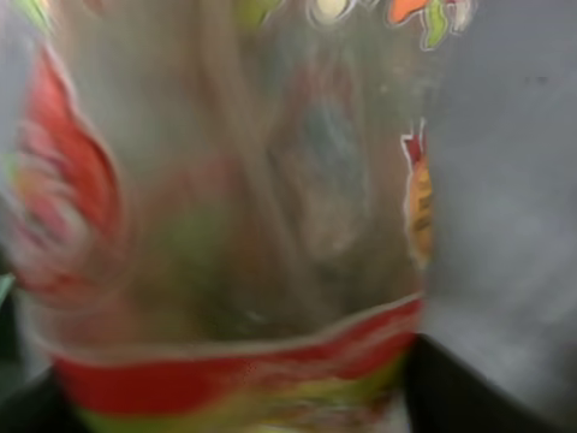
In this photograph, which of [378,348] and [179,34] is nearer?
[378,348]

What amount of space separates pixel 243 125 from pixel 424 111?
0.049 m

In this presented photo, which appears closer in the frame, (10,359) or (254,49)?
(254,49)

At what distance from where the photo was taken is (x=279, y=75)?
0.104 m

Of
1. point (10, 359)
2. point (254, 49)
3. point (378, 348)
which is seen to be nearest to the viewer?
point (378, 348)

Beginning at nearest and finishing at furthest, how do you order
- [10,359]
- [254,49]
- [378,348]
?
[378,348]
[254,49]
[10,359]

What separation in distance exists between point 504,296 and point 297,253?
0.062 meters

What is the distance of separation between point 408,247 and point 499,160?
3.4 cm

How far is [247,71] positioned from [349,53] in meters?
0.027

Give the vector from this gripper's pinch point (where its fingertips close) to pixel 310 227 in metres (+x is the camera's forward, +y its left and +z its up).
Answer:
(0.016, -0.015, 0.031)

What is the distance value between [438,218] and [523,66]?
44 mm

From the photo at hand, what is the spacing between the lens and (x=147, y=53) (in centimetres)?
10.4

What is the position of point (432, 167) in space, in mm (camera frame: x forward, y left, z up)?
(112, -40, 14)

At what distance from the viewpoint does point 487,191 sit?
0.113m

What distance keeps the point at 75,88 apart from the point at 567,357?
6.40 inches

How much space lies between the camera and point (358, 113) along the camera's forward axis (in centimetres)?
10.7

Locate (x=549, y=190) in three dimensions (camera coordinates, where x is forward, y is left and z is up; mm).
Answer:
(112, -71, 7)

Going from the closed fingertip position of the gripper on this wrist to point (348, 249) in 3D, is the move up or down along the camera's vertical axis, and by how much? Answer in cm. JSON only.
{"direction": "up", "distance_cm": 2.5}

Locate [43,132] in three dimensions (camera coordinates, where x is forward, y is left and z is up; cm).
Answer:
(10.9, 7.2, 2.5)

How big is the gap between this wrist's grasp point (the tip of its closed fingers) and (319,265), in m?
0.031

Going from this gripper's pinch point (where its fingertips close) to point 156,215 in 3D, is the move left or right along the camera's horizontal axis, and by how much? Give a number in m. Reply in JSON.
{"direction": "left", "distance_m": 0.029}

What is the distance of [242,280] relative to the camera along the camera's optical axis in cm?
11.0

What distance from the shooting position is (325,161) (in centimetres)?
10.9

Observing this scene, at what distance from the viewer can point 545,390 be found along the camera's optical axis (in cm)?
12.2

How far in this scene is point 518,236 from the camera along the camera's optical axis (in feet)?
0.376

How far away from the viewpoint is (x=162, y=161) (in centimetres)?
10.9
